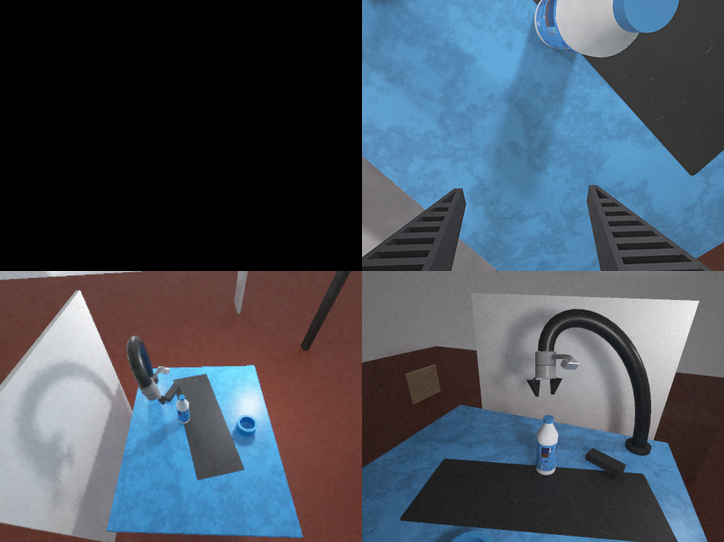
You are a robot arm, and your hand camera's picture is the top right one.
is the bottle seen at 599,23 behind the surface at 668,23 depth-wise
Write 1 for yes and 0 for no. 0
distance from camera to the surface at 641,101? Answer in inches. roughly 14.0 inches
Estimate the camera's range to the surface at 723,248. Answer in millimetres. roughly 1699 millimetres
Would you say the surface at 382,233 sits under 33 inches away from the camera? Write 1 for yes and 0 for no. 1
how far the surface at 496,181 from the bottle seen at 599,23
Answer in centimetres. roughly 27.2 centimetres
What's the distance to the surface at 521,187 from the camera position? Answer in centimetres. roughly 37.4 centimetres
